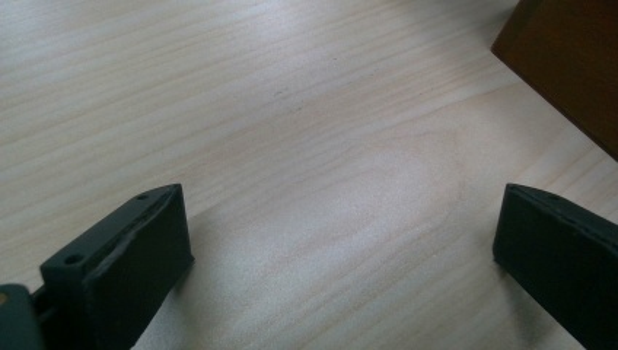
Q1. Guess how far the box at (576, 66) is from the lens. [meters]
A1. Its depth is about 0.109 m.

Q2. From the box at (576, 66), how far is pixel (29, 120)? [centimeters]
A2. Close to 20.1 cm.

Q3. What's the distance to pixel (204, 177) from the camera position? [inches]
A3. I'd say 4.3 in.

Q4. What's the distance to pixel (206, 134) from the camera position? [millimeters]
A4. 117 mm, roughly.

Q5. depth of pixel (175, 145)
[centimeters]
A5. 11.5 cm.

